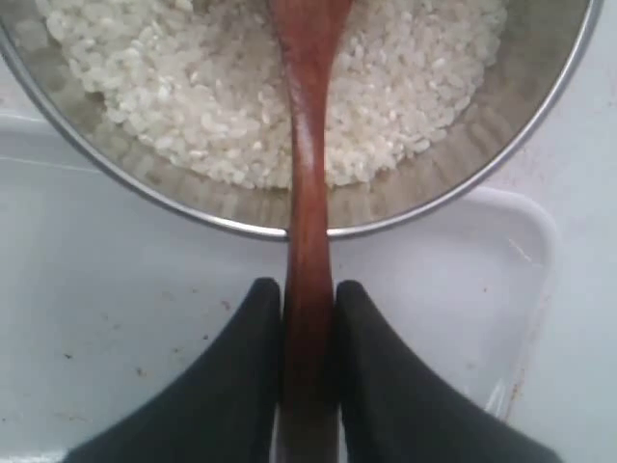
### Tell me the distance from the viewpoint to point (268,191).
135 mm

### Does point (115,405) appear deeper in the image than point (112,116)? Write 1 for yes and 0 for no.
1

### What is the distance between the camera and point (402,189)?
130 mm

